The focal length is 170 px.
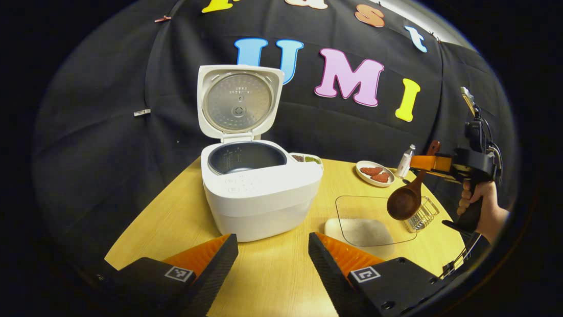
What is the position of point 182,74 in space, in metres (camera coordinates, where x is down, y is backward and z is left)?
(-0.502, -0.630, 0.504)

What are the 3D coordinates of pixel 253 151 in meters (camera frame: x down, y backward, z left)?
(-0.025, -0.502, 0.086)

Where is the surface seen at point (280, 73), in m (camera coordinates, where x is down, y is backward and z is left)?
(-0.271, -0.402, 0.000)

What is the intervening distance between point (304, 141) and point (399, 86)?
0.642 meters

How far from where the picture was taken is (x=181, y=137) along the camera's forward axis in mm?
783

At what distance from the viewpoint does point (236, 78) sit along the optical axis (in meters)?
0.375

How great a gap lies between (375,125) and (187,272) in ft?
2.989

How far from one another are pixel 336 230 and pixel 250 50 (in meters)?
0.877

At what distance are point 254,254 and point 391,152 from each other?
87.2 centimetres

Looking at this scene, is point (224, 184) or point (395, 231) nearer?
point (224, 184)

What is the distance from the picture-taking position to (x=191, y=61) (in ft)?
1.973

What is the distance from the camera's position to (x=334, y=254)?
9.8 centimetres

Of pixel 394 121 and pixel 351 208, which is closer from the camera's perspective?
pixel 351 208

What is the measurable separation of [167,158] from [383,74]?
129.9 cm

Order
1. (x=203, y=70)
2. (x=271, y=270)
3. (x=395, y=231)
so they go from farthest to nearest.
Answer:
(x=395, y=231) → (x=203, y=70) → (x=271, y=270)

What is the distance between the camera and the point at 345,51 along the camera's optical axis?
594mm

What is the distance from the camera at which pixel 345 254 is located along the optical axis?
0.095 m

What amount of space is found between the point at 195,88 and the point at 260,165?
58.7 cm

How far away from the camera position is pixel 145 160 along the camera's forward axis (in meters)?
0.674

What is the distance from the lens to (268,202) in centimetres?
25.2

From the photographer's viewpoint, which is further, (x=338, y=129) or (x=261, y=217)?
(x=338, y=129)

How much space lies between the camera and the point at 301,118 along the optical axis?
2.508 ft

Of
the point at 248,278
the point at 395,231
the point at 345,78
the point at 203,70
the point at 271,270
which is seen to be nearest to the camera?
the point at 248,278
